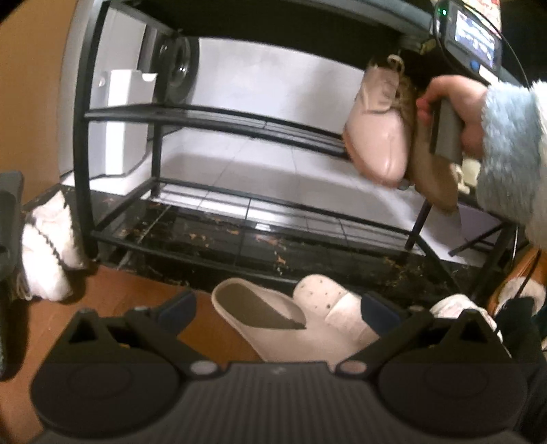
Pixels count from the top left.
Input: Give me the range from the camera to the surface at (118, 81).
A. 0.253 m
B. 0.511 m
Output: B. 0.511 m
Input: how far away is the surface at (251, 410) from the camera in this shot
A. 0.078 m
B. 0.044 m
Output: B. 0.044 m
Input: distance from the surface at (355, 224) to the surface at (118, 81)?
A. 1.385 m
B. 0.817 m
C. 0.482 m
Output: B. 0.817 m
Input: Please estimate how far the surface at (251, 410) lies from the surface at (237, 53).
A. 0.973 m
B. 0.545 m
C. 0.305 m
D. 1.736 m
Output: D. 1.736 m
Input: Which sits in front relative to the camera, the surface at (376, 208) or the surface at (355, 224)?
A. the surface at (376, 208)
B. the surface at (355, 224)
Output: B. the surface at (355, 224)
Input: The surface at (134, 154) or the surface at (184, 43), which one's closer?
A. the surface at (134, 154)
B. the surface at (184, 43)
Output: A. the surface at (134, 154)
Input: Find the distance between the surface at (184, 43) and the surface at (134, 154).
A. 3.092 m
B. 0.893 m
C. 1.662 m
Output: B. 0.893 m
